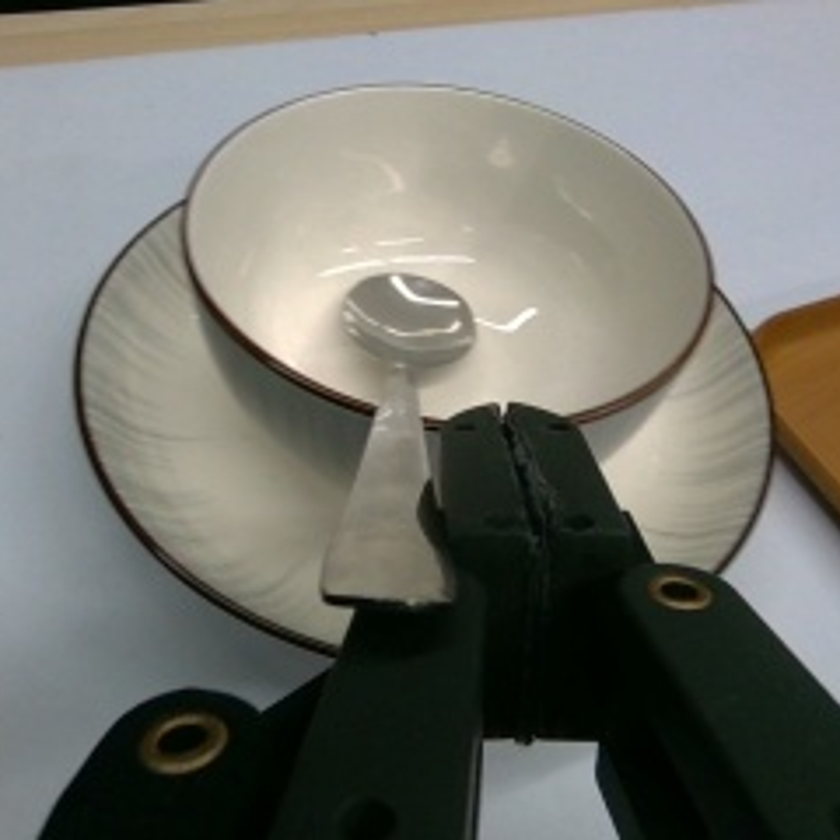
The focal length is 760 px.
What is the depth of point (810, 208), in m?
0.33
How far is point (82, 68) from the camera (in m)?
0.32
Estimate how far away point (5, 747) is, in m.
0.16
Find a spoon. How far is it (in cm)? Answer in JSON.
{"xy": [407, 320], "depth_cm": 20.1}
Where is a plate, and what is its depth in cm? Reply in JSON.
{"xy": [222, 453], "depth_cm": 19.6}
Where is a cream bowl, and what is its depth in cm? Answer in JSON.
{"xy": [446, 183], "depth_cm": 20.9}
